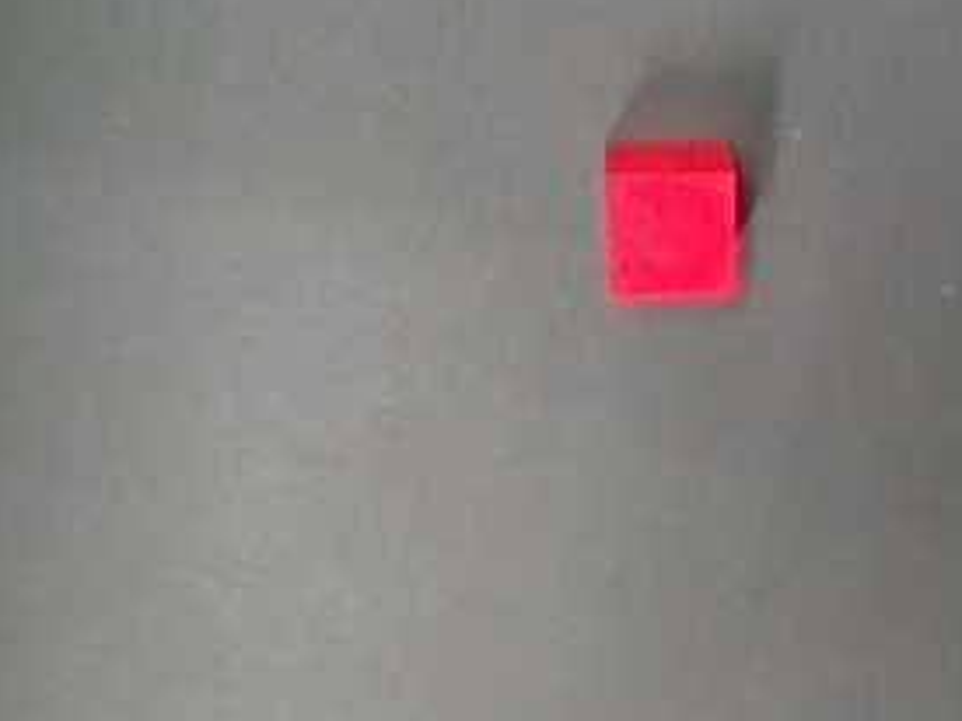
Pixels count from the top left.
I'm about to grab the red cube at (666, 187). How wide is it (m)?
0.036 metres
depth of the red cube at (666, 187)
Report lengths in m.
0.365 metres
